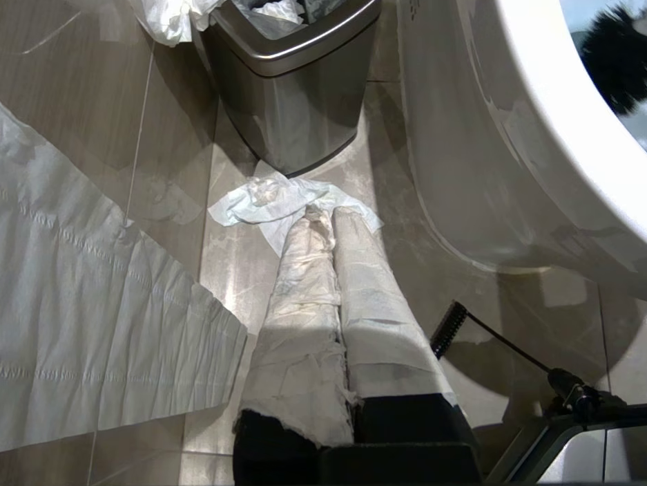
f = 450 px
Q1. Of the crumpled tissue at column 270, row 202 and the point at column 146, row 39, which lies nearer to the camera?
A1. The point at column 146, row 39.

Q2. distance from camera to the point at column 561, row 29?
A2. 32.9 cm.

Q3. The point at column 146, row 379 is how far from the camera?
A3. 26.2 cm.

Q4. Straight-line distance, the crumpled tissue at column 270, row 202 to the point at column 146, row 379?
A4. 49.7 cm.

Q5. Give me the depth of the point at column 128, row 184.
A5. 43.5 cm.

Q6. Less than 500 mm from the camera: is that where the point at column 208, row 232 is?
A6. No.

